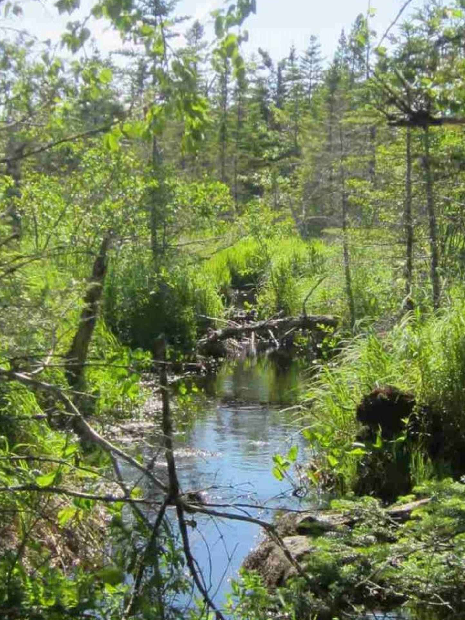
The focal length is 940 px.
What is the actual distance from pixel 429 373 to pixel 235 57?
456 cm

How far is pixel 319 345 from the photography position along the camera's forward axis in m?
10.2

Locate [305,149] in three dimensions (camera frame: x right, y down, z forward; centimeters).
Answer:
(233, -509, 2984)

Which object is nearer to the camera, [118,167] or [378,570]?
[378,570]

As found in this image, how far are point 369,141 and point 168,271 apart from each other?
3.76 metres

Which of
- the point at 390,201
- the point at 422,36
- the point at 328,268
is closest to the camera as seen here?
the point at 422,36

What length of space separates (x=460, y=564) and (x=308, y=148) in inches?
1065

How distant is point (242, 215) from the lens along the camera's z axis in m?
24.0

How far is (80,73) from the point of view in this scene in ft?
10.8

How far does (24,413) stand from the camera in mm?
6386

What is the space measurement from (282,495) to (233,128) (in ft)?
122

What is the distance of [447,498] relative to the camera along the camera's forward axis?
111 inches

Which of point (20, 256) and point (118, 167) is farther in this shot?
point (118, 167)

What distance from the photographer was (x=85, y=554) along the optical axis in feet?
16.0

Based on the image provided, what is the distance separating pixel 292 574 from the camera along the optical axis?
5406mm

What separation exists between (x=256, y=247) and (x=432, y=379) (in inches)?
471

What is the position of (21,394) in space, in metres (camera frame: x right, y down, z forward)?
(-1.40, 0.56, 6.29)

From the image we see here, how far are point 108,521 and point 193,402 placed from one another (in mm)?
5157

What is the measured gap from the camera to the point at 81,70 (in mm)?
3288

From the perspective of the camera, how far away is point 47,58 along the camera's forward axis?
124 inches

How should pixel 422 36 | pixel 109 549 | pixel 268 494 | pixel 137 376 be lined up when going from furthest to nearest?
1. pixel 268 494
2. pixel 109 549
3. pixel 137 376
4. pixel 422 36

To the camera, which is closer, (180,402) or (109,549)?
(109,549)

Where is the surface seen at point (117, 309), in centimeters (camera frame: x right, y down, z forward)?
(-172, -1, 1409)
